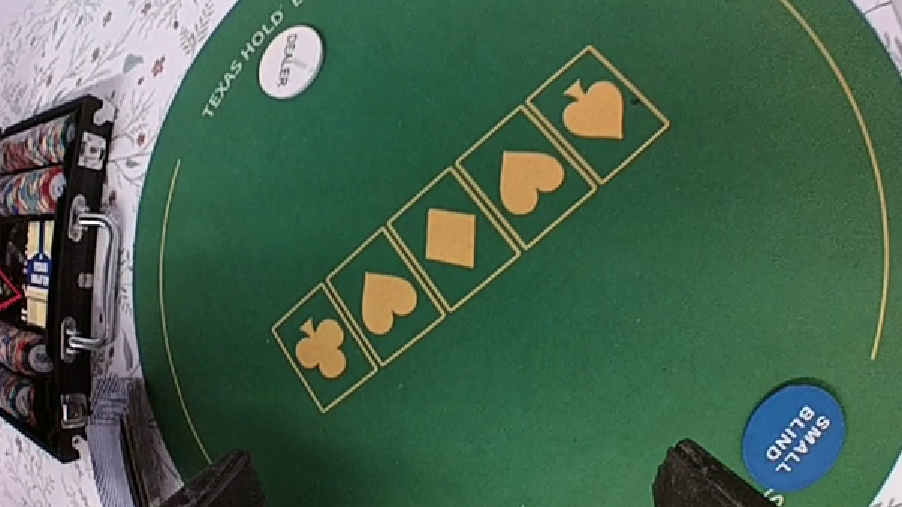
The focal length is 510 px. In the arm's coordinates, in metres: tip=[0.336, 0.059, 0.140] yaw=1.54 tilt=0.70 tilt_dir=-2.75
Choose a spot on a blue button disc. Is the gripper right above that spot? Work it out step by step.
Blue button disc: pixel (795, 438)
Where the gripper would land: (554, 387)
Gap right in the picture: about 0.108 m
Gap up in the picture: about -0.031 m
Picture right, in the arm's axes = (cos(yaw), sin(yaw)) = (cos(1.54), sin(1.54)) = (0.031, 1.000)
Picture up, in the arm's axes = (-sin(yaw), cos(yaw)) = (-1.000, 0.031)
Move = gap right * picture right + gap up * picture up = 0.108 * (0.031, 1.000) + (-0.031) * (-1.000, 0.031) = (0.034, 0.107) m
Target = tip + move = (0.336, 0.059) + (0.034, 0.107) = (0.370, 0.166) m
Length of the move = sqrt(0.034^2 + 0.107^2) = 0.112 m
Lined up (within 0.02 m)? 0.112 >= 0.02, so no
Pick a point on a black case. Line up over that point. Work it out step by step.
Black case: pixel (63, 394)
Where the gripper would land: (554, 387)
Gap right in the picture: about -0.357 m
Gap up in the picture: about -0.036 m
Picture right, in the arm's axes = (cos(yaw), sin(yaw)) = (cos(1.54), sin(1.54)) = (0.031, 1.000)
Picture up, in the arm's axes = (-sin(yaw), cos(yaw)) = (-1.000, 0.031)
Move = gap right * picture right + gap up * picture up = -0.357 * (0.031, 1.000) + (-0.036) * (-1.000, 0.031) = (0.025, -0.358) m
Target = tip + move = (0.336, 0.059) + (0.025, -0.358) = (0.361, -0.299) m
Length of the move = sqrt(0.025^2 + (-0.358)^2) = 0.359 m
Already lined up (within 0.02 m)? 0.359 >= 0.02, so no
